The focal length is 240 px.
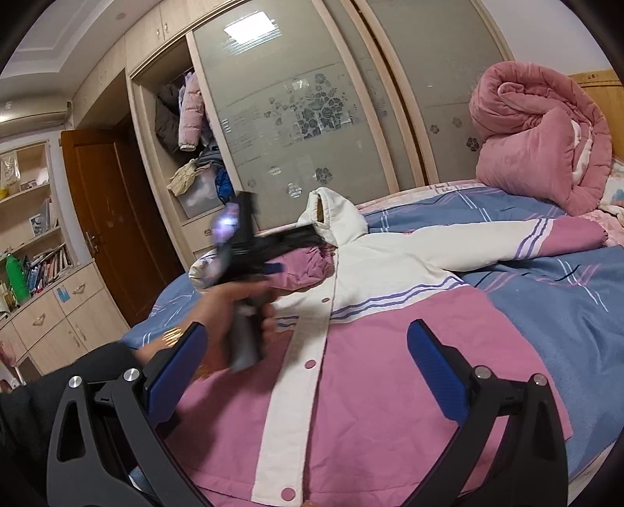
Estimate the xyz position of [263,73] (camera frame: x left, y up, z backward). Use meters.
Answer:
(0.235, 0.933, -0.952)

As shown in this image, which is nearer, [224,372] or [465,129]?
[224,372]

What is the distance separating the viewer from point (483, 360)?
173mm

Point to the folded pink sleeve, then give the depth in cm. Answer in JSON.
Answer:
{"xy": [307, 268], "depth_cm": 48.7}

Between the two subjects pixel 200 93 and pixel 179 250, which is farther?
pixel 179 250

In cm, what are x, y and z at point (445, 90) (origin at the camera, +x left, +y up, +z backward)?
(-68.4, 82.2, -84.0)

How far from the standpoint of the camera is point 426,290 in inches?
12.63

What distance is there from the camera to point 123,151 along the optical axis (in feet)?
5.472

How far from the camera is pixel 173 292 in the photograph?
740mm

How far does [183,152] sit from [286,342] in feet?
4.987

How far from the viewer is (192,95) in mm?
1073

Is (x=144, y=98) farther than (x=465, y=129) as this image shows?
Yes

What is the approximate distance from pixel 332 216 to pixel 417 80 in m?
0.889

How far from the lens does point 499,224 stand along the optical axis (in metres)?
0.393

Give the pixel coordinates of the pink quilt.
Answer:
(542, 144)

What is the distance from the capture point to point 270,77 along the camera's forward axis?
0.958 m

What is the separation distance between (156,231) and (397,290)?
243.2 cm

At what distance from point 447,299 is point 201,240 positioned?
1463 mm

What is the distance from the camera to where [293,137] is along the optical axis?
3.542ft
